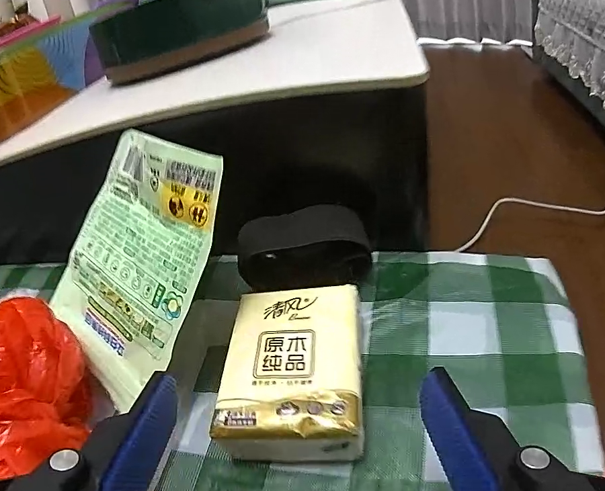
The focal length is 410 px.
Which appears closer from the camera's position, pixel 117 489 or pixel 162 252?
pixel 117 489

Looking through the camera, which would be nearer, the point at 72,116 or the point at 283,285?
the point at 283,285

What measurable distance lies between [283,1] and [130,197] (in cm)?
48.5

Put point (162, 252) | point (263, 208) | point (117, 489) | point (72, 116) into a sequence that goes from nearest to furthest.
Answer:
point (117, 489), point (162, 252), point (263, 208), point (72, 116)

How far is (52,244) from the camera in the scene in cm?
27.5

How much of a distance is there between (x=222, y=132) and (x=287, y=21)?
9.51 inches

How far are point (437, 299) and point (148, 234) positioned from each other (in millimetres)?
140

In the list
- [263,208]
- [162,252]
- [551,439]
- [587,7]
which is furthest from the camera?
[587,7]

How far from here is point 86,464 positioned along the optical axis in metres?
0.067

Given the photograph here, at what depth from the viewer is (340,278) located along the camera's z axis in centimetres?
20.5

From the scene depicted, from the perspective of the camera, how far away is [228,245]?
243mm

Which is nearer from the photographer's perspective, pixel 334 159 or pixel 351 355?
pixel 351 355

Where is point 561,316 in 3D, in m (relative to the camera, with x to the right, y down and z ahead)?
(0.127, 0.032, 0.171)

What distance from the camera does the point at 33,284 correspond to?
0.271 meters

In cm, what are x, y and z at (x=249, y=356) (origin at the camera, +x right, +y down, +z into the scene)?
(-2.1, 4.3, 15.6)

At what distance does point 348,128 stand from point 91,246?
14.4 cm

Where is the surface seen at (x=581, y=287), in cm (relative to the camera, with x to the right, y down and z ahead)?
(43.4, 5.7, 53.5)

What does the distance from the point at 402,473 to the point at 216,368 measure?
9.8 centimetres

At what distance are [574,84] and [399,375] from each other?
3.954 feet

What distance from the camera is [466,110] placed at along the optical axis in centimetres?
109.9

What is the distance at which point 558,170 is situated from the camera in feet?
2.569

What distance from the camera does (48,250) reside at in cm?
28.1

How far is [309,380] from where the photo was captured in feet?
0.470
